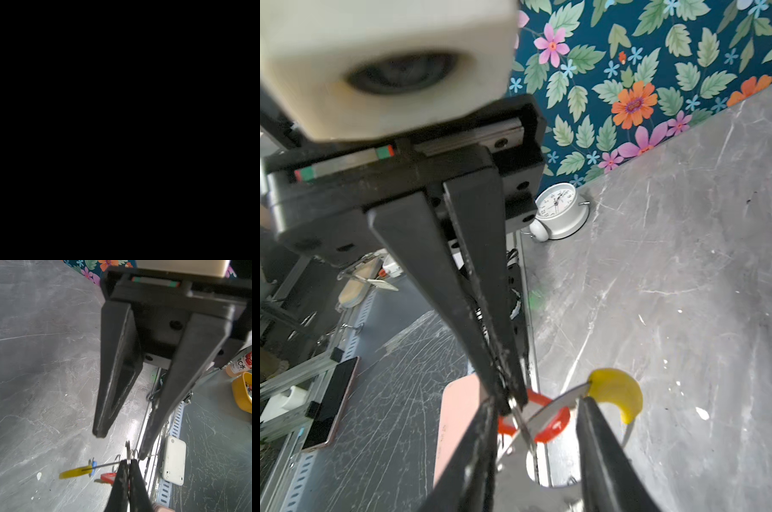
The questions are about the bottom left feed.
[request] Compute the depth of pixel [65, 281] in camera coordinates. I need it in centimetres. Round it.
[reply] Close to 54 cm.
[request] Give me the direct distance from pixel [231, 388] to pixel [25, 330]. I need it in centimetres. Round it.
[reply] Roughly 82 cm in a straight line.
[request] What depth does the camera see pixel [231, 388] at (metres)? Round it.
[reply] Around 0.63 m.
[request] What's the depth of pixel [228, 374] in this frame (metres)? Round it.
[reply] That's 0.65 m.
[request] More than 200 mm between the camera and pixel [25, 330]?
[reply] Yes.
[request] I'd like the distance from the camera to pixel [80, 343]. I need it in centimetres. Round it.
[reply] Roughly 46 cm from the viewpoint.
